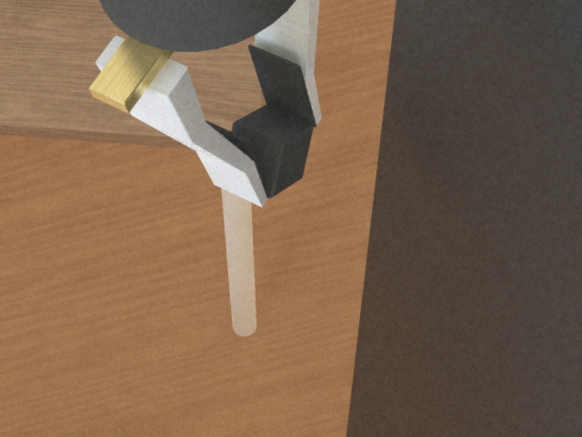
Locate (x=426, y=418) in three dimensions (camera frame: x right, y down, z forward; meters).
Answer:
(0.057, 0.085, 0.616)

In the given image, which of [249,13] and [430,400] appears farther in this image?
[430,400]

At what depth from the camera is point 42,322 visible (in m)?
1.69

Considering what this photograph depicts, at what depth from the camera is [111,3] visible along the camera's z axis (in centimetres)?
44.0

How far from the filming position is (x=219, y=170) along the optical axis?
54.4cm

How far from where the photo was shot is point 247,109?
1.28 m

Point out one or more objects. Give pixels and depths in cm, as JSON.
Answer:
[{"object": "block", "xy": [276, 145], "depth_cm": 55.0}]

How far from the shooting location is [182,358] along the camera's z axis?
5.471 ft

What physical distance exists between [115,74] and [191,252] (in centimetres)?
128.5

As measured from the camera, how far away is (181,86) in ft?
1.49

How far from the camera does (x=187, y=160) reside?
178.8cm

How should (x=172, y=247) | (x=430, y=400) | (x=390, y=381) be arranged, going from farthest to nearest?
(x=172, y=247) → (x=390, y=381) → (x=430, y=400)

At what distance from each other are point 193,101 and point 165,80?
1.7cm

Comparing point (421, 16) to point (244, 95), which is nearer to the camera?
point (421, 16)

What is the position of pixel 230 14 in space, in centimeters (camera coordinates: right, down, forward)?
(-1.8, -6.1, 43.3)

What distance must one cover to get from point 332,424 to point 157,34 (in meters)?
1.23

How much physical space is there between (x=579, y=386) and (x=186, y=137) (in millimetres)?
159

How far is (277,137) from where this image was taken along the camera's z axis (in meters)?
0.55
